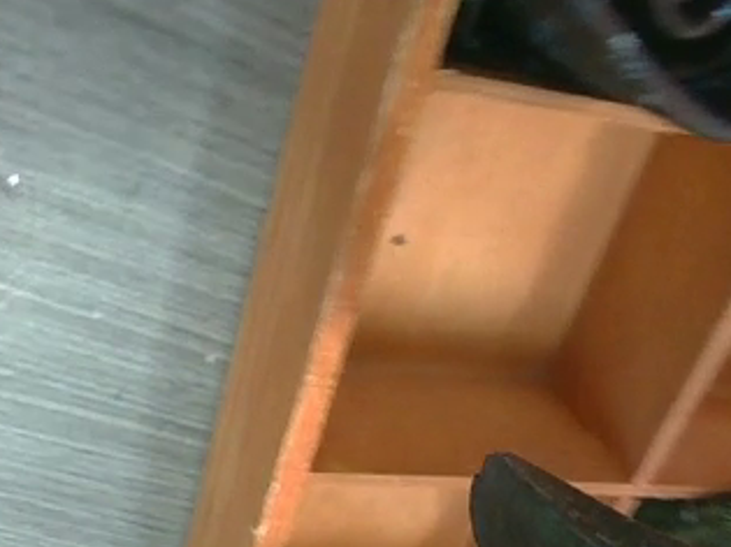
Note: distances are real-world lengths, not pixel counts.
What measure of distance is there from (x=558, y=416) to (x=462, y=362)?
0.03 m

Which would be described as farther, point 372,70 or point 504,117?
point 504,117

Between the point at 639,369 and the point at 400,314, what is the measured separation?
5.8cm

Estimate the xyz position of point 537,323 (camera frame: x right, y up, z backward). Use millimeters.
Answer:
(44, -14, -248)

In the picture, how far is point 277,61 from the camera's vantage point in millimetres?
196

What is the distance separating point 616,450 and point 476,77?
4.42 inches

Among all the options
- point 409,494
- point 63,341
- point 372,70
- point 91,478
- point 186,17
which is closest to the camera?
point 372,70

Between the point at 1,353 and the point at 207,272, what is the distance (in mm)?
53

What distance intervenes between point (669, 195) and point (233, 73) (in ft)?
0.34

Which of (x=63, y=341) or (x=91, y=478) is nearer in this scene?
(x=63, y=341)

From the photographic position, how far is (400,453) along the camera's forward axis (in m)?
0.21

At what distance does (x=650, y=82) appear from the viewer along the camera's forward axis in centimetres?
14.7

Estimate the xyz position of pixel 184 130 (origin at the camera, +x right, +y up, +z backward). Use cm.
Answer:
(-3.9, 3.1, -19.6)

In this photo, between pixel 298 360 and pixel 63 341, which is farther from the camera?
pixel 63 341

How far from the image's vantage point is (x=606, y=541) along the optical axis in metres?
0.10

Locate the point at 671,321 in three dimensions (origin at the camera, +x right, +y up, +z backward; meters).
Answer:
(0.069, -0.011, -0.220)

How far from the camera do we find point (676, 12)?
0.15 meters

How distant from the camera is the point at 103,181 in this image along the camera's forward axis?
195mm

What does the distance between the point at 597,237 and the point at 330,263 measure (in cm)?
9.5

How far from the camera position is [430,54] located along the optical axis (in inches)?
6.01

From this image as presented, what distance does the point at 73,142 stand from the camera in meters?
0.19

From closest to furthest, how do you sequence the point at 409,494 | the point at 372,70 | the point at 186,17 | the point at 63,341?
the point at 372,70 < the point at 186,17 < the point at 63,341 < the point at 409,494

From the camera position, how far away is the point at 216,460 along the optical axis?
0.751ft
